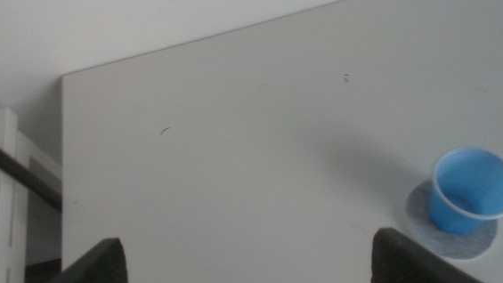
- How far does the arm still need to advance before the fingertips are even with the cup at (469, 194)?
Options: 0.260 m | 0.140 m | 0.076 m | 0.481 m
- 0.260 m
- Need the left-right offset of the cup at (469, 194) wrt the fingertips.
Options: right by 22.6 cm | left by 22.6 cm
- right by 22.6 cm
